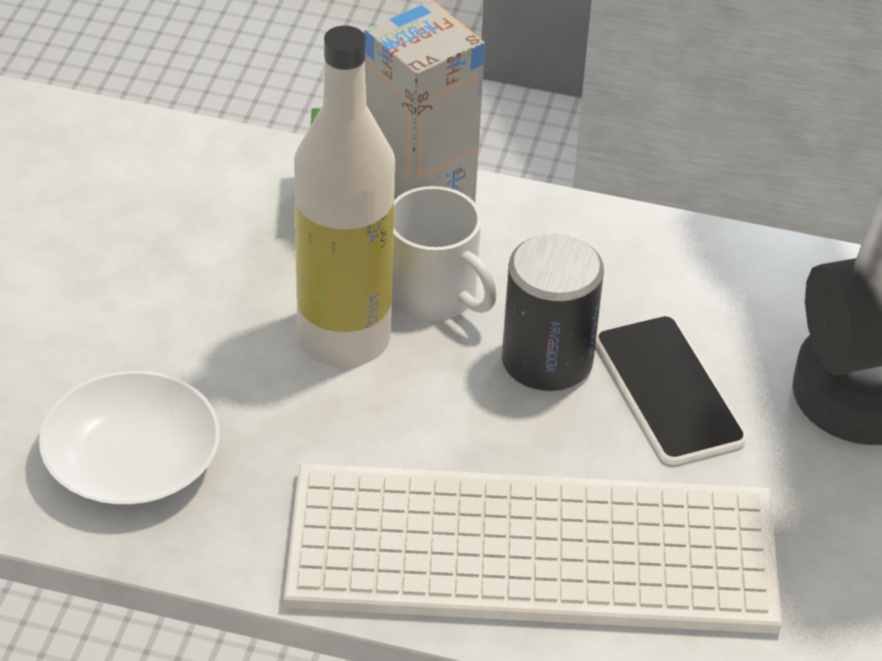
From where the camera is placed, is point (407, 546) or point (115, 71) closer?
point (407, 546)

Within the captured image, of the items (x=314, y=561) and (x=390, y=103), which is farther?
(x=390, y=103)

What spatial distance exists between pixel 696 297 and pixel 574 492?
25.8 cm

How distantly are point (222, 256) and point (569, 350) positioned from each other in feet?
1.060

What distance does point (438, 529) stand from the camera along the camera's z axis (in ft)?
5.367

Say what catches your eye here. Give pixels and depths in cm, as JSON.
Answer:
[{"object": "keyboard", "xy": [533, 549], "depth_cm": 162.9}, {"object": "bowl", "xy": [129, 437], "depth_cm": 170.7}]

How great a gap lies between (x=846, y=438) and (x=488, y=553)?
12.24 inches

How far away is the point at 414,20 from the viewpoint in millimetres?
1771

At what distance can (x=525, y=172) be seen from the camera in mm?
3374

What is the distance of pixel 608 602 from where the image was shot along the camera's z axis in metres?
1.595

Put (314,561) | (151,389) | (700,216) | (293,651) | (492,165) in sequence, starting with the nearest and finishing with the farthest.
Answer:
(314,561) → (151,389) → (700,216) → (293,651) → (492,165)

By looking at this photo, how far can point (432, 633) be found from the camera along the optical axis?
1.590m

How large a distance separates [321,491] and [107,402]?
19.3 centimetres

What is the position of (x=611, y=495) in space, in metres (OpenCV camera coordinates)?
(0.129, 0.124, 1.669)

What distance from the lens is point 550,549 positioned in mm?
1626

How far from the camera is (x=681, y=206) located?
315.0 cm

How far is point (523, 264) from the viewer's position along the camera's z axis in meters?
1.704

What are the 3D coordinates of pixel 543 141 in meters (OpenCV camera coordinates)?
(0.159, -0.292, 3.427)
